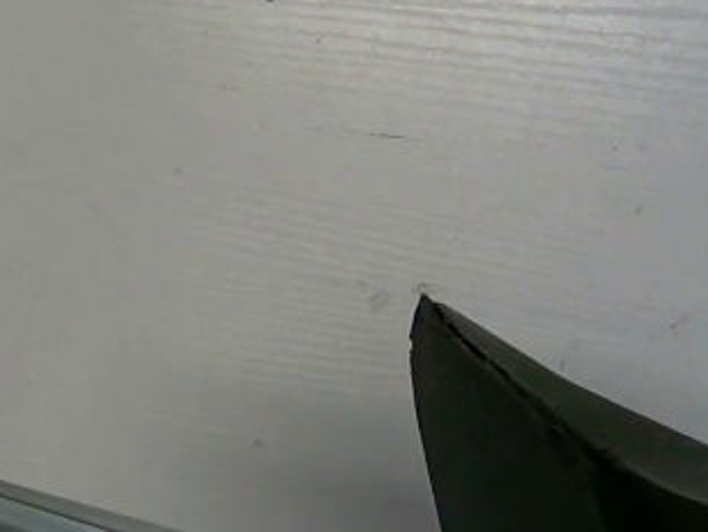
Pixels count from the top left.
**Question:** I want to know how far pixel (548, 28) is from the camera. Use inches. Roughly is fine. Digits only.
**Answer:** 11

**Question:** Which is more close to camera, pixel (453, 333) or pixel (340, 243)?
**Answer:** pixel (453, 333)

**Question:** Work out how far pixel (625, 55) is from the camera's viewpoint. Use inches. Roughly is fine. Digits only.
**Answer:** 11

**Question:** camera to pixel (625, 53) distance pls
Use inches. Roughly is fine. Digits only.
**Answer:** 11

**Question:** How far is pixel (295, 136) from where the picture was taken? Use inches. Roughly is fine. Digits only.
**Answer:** 12

